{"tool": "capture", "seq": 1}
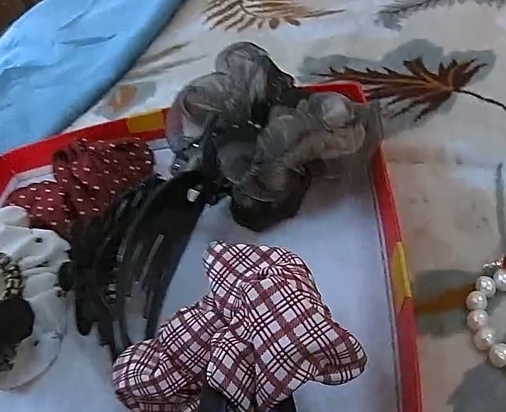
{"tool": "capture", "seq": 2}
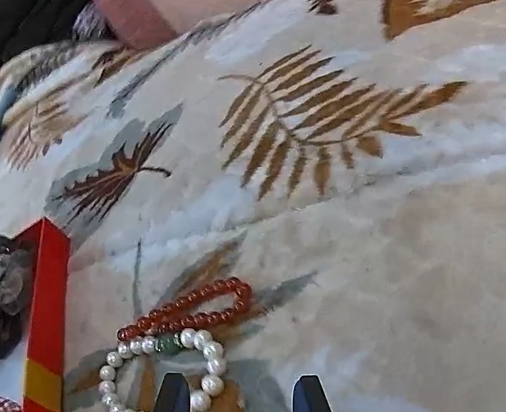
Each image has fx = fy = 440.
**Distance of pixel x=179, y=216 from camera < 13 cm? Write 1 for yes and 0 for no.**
0

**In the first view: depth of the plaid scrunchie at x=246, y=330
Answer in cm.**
It's about 11.7 cm away.

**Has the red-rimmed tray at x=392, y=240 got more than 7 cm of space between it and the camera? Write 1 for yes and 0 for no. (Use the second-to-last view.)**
1

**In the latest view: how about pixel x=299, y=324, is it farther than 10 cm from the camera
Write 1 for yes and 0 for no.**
1

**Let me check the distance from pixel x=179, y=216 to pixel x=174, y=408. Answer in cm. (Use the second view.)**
roughly 17.9 cm

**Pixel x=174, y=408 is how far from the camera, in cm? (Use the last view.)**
The camera is 9.8 cm from pixel x=174, y=408.

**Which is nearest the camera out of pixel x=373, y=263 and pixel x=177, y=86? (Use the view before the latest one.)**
That would be pixel x=373, y=263.

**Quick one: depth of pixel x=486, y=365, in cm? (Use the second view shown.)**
Roughly 14.1 cm.

